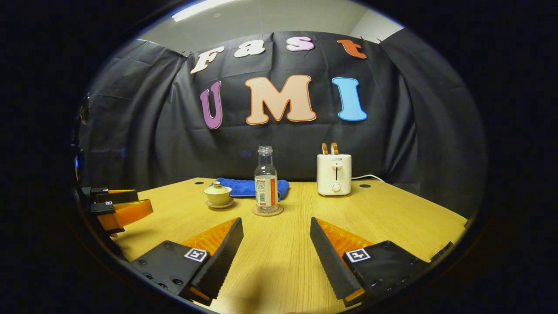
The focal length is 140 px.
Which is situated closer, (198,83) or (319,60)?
(319,60)

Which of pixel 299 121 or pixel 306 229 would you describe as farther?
pixel 299 121

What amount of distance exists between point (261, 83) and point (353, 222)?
2.526ft

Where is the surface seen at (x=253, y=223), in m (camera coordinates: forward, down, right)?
(0.286, 0.165, -0.061)

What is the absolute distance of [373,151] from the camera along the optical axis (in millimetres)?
588

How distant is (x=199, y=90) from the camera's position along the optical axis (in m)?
0.720

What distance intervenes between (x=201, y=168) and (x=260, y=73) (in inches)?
28.50

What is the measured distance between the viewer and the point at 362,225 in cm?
23.4

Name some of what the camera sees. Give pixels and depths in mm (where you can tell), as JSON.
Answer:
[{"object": "clear plastic water bottle", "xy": [266, 183]}, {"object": "coaster", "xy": [267, 211], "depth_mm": 346}, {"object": "folded blue cloth", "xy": [246, 188], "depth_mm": 506}]

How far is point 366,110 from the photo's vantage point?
0.565m

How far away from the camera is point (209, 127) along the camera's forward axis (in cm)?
73.7

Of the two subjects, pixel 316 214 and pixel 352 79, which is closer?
pixel 316 214

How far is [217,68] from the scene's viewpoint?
27.18 inches

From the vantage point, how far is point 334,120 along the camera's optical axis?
0.616 m

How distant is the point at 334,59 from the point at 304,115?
1.559 ft

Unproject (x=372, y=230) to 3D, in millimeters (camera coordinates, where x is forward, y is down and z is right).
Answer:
(203, 162, 189)

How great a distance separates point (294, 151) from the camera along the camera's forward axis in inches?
26.82

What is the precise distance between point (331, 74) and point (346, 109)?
246 mm
